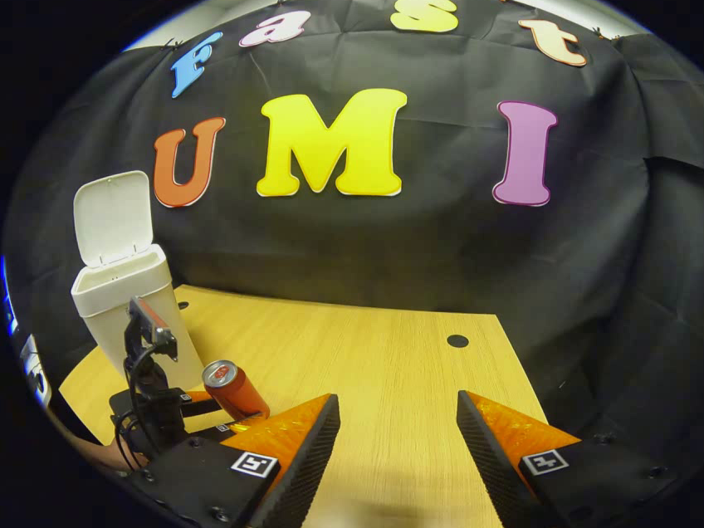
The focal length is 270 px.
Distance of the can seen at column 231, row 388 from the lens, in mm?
The can seen at column 231, row 388 sits about 279 mm away.
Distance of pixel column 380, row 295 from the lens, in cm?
I'd estimate 70.7 cm.
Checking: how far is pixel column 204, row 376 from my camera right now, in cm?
That's 28.8 cm.
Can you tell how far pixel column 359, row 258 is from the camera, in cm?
Maybe 65.9 cm.
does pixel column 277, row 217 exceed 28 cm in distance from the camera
yes
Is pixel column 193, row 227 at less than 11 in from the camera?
no
